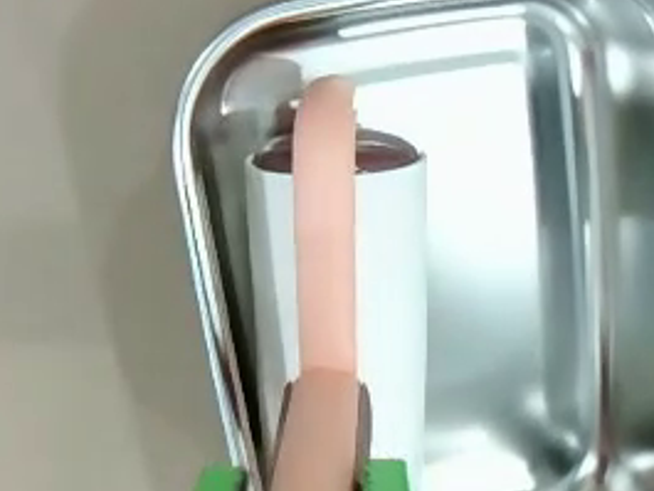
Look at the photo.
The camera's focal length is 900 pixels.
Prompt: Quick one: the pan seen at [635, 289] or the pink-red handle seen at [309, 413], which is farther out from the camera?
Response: The pan.

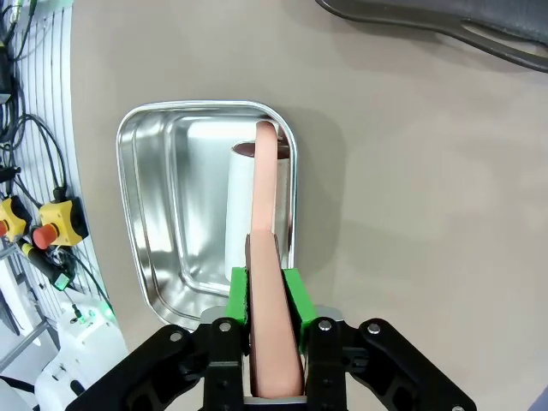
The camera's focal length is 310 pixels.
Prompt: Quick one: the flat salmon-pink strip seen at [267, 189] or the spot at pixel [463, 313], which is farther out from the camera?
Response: The spot at pixel [463, 313].

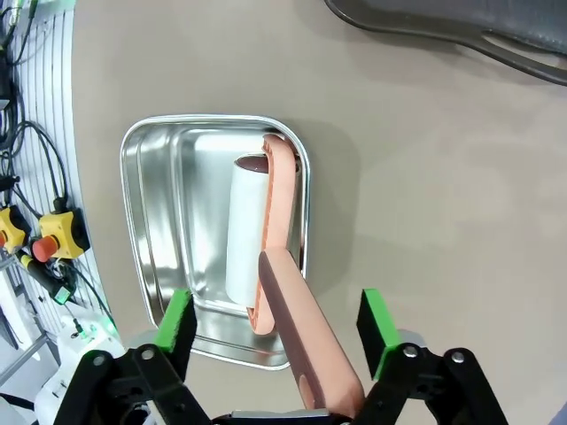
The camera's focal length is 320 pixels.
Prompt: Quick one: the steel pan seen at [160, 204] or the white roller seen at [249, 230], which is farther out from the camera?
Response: The steel pan.

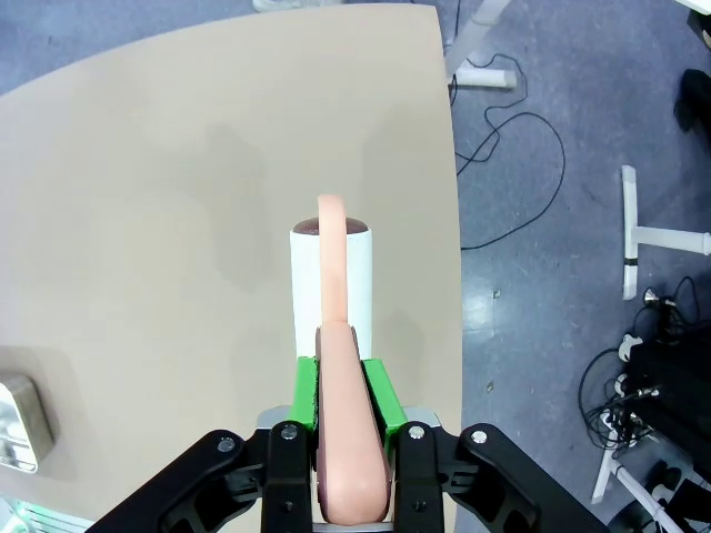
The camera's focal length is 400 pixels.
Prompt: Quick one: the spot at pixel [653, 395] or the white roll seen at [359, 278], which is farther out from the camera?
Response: The spot at pixel [653, 395].

